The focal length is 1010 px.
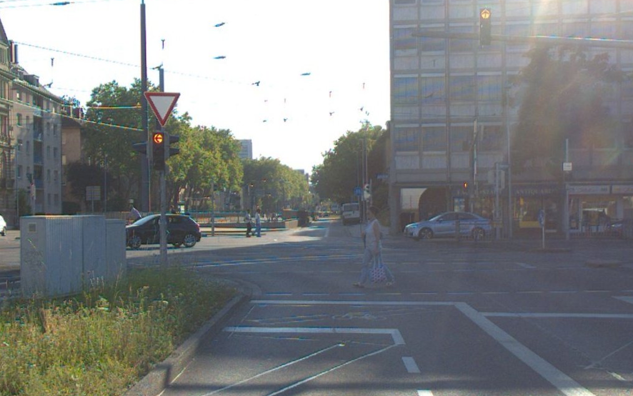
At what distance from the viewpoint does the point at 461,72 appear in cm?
6554

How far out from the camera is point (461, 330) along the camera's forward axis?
13.4 metres

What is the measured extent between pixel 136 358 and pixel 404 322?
18.6 ft

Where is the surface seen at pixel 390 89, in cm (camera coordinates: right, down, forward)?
(487, -674, 6602)

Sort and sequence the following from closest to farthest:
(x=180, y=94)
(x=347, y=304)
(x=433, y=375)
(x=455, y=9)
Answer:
(x=433, y=375)
(x=347, y=304)
(x=180, y=94)
(x=455, y=9)

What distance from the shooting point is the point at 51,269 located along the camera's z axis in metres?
13.7

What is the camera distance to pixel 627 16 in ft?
211

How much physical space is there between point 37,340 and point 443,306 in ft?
27.5

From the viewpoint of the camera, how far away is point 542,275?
2383 centimetres

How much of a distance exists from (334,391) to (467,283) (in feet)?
42.4

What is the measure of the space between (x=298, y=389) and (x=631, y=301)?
10.4m

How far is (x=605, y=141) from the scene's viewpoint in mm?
68850

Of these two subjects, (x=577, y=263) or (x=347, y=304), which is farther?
(x=577, y=263)

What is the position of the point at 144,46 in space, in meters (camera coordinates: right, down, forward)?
(-10.29, -8.60, 60.16)

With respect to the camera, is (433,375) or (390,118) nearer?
(433,375)

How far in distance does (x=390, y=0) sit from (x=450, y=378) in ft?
192

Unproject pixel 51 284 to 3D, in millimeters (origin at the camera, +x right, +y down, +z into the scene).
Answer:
(-3569, 1116, 13565)

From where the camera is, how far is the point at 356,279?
22947mm

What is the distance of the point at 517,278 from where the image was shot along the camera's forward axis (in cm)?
2297

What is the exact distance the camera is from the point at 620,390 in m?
8.89

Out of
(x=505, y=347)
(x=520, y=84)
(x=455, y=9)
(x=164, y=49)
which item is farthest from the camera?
(x=455, y=9)

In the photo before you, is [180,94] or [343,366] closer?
[343,366]

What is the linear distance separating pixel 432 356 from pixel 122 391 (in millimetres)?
4042
